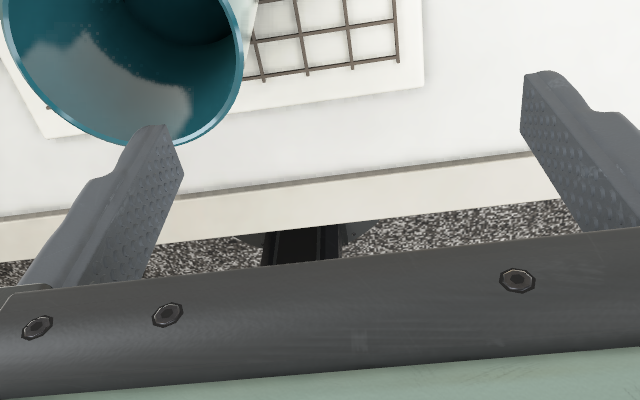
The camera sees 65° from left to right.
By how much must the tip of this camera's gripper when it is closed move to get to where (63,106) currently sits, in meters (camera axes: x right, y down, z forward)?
(-0.114, -0.016, 0.049)

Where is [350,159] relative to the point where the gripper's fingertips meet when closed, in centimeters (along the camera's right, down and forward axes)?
(1.4, -0.5, 19.7)

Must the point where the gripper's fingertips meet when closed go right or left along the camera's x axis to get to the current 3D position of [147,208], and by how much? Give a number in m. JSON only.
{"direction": "left", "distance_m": 0.055}

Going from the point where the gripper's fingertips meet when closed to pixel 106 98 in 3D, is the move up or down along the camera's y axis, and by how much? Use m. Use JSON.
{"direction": "up", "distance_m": 0.023}

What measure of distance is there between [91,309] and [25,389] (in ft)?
0.05

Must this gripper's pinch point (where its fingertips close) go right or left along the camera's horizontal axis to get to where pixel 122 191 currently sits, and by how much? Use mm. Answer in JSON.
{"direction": "left", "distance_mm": 59}

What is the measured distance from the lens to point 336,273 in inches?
3.01

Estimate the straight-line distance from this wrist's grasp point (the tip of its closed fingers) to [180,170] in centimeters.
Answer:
5.5

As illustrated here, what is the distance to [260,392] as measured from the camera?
0.06m

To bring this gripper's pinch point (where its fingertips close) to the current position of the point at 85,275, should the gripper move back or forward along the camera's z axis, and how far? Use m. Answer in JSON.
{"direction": "back", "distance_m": 0.054}

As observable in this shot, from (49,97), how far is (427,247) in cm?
126.0

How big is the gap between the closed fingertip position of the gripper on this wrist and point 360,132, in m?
0.19

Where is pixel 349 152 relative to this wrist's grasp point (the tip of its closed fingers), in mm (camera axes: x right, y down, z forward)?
(14, -10, 194)

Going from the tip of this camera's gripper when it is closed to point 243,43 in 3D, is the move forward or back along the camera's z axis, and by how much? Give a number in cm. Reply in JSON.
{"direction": "forward", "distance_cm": 3.1}

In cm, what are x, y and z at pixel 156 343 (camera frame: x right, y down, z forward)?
(-2.3, 2.0, 7.1)

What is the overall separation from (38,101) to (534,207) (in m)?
1.22

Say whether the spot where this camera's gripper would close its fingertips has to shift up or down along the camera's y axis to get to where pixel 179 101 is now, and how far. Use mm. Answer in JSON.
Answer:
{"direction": "up", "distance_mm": 25}

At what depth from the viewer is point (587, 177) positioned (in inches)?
4.52

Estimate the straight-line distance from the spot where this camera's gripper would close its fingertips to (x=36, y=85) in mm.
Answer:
129

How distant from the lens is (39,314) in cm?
7.9
